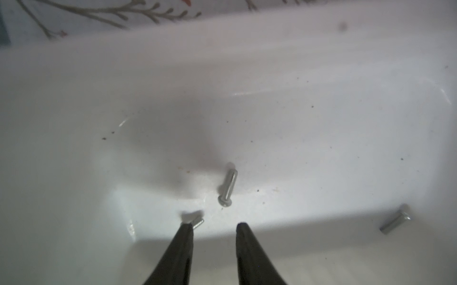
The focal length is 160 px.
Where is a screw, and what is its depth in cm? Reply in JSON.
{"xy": [224, 198], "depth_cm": 10.4}
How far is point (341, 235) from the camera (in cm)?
12.0
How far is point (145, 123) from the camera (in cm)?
8.9
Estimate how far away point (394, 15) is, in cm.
7.5
